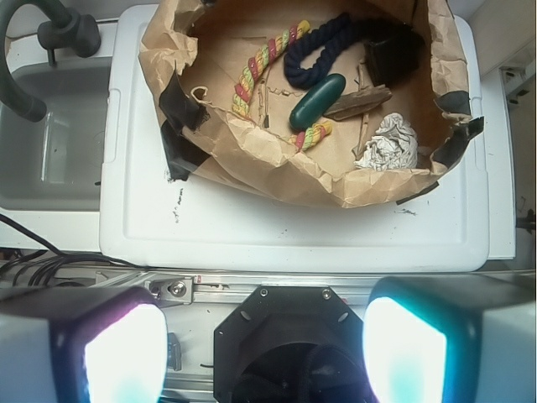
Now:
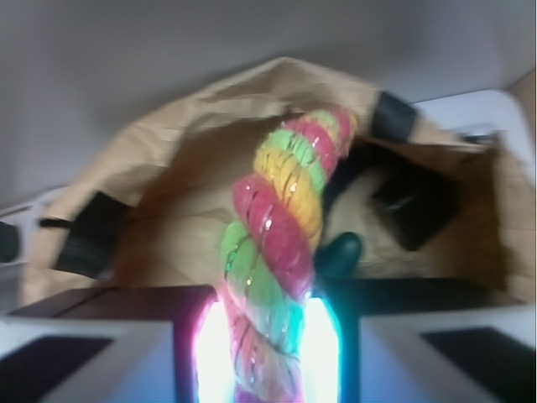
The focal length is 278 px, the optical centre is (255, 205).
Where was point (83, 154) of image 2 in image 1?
out of view
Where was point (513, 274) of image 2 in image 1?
[430, 42]
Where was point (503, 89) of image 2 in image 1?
[465, 19]
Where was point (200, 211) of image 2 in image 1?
[249, 38]
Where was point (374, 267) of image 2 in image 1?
[356, 93]
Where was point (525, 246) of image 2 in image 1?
[436, 23]
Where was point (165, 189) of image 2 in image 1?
[230, 15]
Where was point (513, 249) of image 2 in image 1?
[430, 24]
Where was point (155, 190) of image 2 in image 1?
[224, 13]
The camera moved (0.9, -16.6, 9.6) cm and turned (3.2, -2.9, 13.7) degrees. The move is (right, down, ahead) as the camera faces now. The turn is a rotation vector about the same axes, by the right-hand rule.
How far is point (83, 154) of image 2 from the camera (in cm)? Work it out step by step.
Match in image 1: out of view, so can't triangulate
Depth by eye ≈ 20.1 cm
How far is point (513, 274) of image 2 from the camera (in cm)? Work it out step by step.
Match in image 1: (430, 42)
Lens distortion: too large to triangulate
Depth by eye ≈ 9.7 cm
